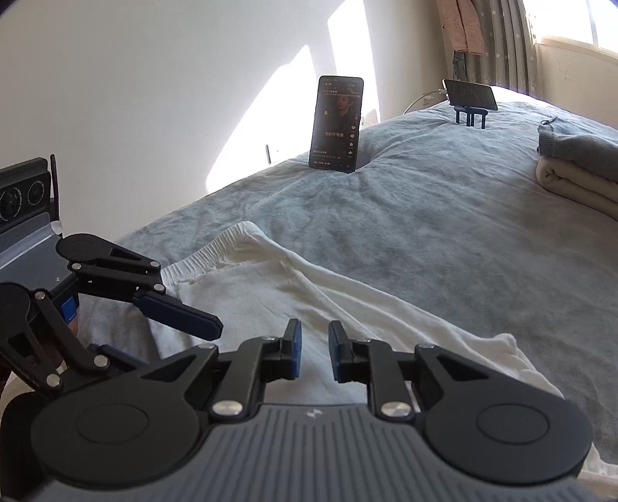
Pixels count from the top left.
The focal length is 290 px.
| farther from viewpoint the spot at pixel (x=460, y=138) vs the spot at pixel (x=428, y=126) | the spot at pixel (x=428, y=126) |
| the spot at pixel (x=174, y=241) distance from lens | 31.3 cm |
| sensor-to-spot at pixel (x=525, y=380) distance | 13.2 cm |
| d(the spot at pixel (x=525, y=380), the spot at pixel (x=174, y=241)) | 36.3 cm |
